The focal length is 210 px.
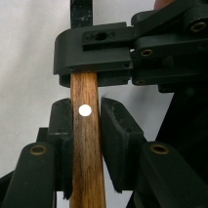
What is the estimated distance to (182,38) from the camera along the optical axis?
8.4 centimetres

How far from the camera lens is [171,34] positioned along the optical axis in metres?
0.09

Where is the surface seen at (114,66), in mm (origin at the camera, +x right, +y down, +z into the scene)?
(4, -16, 93)

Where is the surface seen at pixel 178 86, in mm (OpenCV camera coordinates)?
(40, -10, 124)

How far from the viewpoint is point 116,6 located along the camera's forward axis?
0.21 meters

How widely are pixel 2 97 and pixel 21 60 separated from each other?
0.121ft

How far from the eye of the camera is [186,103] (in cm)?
21.7

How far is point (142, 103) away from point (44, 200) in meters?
0.16

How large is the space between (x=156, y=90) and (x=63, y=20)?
4.26 inches

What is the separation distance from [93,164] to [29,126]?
3.91 inches

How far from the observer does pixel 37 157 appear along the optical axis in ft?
0.20

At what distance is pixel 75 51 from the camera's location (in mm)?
93

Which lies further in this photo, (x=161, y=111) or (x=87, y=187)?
(x=161, y=111)

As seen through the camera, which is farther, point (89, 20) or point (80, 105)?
point (89, 20)

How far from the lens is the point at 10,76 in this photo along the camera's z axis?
6.70 inches

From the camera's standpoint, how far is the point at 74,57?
9.2 centimetres

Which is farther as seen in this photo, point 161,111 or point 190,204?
point 161,111
